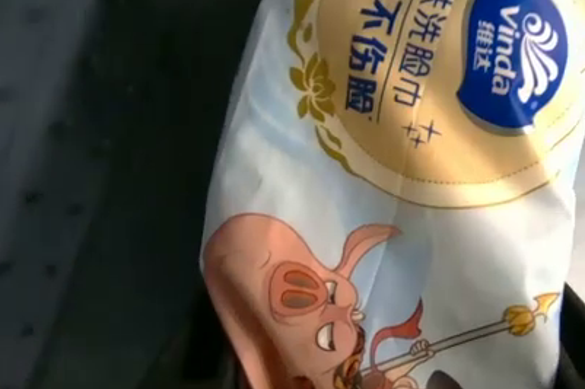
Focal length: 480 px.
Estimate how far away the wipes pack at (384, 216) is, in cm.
9.6
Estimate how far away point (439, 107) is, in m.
0.09
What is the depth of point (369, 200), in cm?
9.4
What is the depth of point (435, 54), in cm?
8.9
